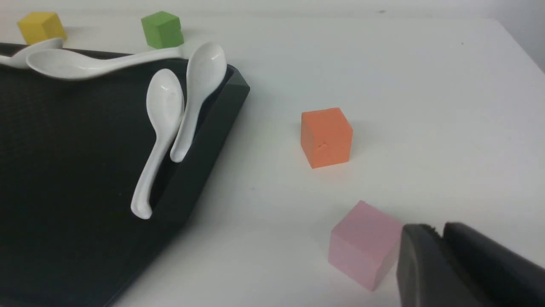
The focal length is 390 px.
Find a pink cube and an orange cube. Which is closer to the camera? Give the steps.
Pink cube: pixel (362, 242), depth ≈ 22.3 cm
Orange cube: pixel (325, 136), depth ≈ 30.0 cm
Compare the depths: 22.3 < 30.0
Closer: pink cube
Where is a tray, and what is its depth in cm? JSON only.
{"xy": [64, 170], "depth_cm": 32.3}
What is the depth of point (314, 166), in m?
0.322
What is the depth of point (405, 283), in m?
0.102
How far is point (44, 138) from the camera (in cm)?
35.5
